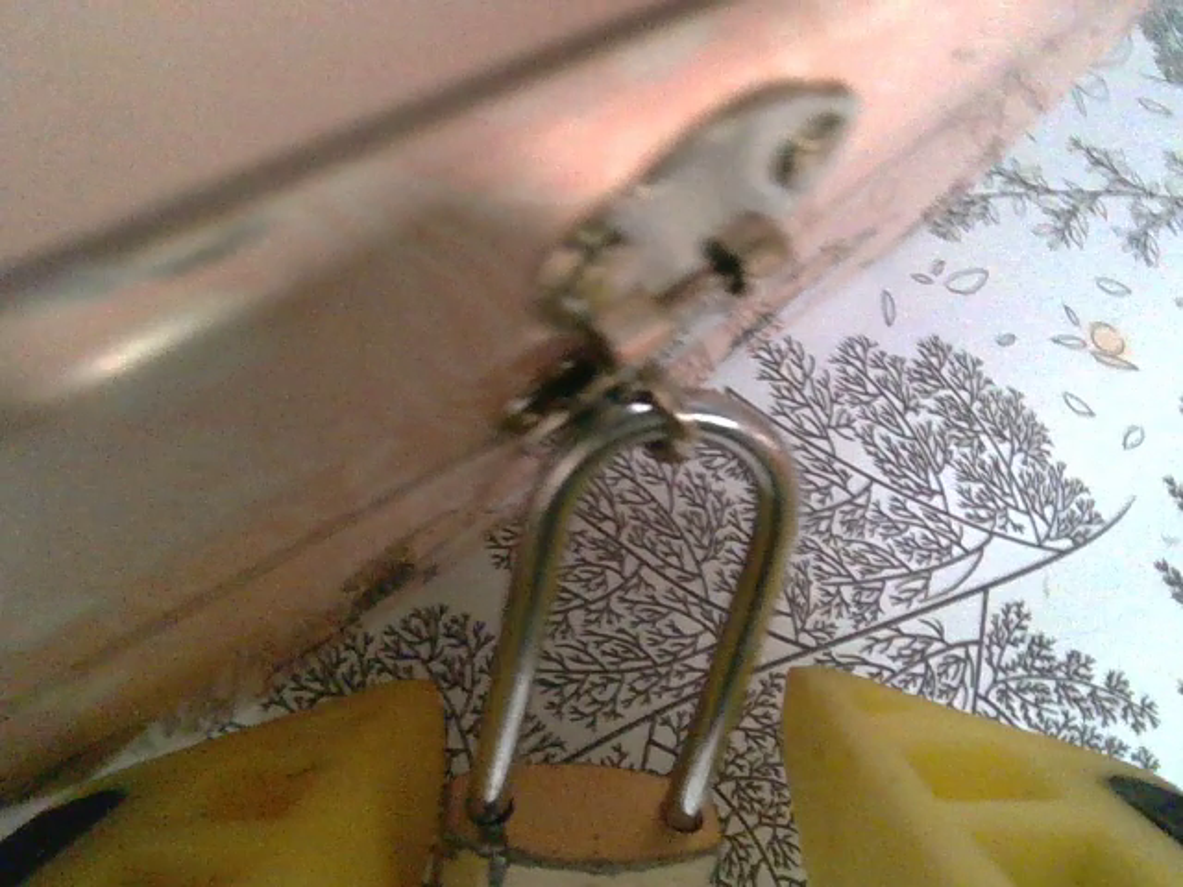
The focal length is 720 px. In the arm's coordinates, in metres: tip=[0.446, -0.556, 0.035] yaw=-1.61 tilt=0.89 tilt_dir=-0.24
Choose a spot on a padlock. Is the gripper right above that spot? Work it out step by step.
Padlock: pixel (575, 821)
Where the gripper would land: (597, 711)
Error right in the image ≈ -0.007 m
Error up in the image ≈ -0.012 m
Image right, in the arm's axes = (cos(yaw), sin(yaw)) = (cos(-1.61), sin(-1.61)) = (-0.039, -0.999)
Image up, in the arm's axes = (-sin(yaw), cos(yaw)) = (0.999, -0.039)
Move = error right · image right + error up · image up = -0.007 · (-0.039, -0.999) + (-0.012) · (0.999, -0.039) = (-0.012, 0.007) m
New position = tip + move = (0.446, -0.556) + (-0.012, 0.007) = (0.434, -0.549) m
Distance to move = √((-0.012)² + 0.007²) = 0.014 m
Lined up (within 0.02 m)? 0.014 < 0.02, so yes
